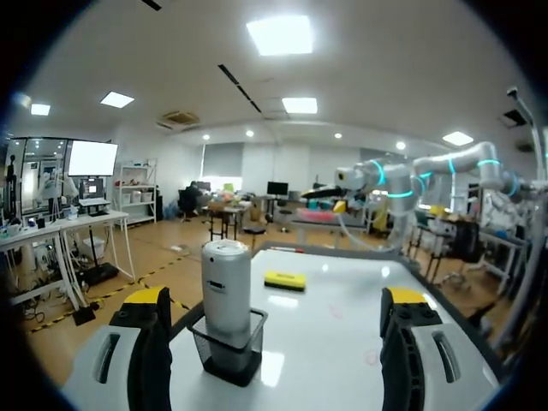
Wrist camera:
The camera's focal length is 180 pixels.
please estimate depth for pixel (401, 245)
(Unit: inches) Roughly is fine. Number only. 78
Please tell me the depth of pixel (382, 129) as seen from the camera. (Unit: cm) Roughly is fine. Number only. 337
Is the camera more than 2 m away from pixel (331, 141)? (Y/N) Y
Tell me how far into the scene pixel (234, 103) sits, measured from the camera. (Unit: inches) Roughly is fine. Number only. 115
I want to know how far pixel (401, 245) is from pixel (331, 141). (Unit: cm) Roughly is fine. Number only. 362
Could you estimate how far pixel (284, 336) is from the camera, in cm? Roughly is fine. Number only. 27
